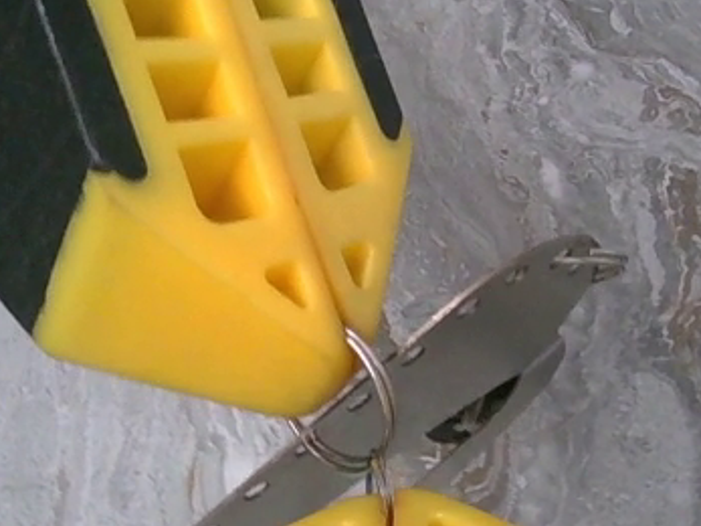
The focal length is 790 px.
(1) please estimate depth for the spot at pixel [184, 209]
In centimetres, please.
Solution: ~9.1 cm
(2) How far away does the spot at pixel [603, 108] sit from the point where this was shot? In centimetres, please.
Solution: ~52.5 cm
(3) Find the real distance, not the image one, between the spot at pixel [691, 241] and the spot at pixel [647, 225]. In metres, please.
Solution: ~0.027 m
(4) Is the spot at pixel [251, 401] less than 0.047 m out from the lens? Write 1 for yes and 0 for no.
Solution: 0
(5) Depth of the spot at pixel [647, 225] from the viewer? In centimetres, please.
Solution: ~46.6 cm
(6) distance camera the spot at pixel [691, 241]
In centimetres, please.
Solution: ~46.0 cm
